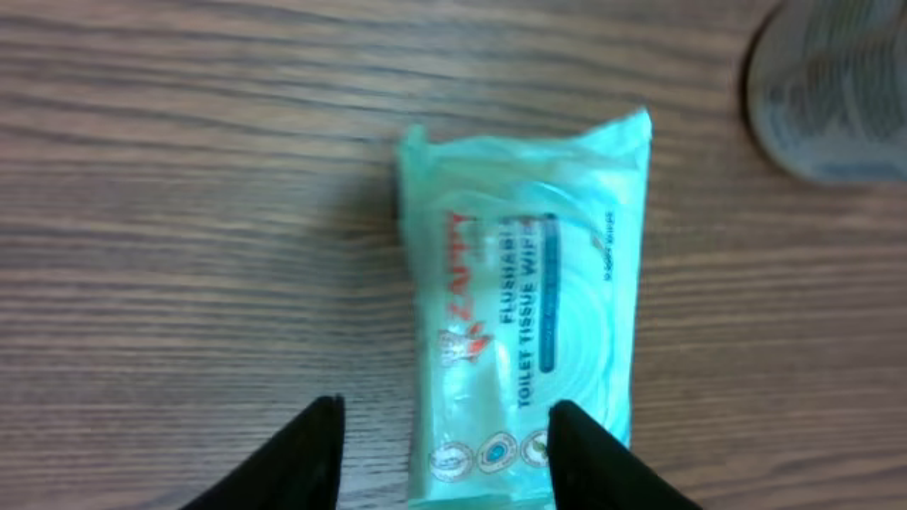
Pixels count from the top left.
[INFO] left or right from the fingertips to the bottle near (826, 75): right
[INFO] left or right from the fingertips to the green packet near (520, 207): right
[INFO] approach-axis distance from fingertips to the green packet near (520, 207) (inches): 2.0
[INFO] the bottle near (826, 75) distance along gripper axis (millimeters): 65
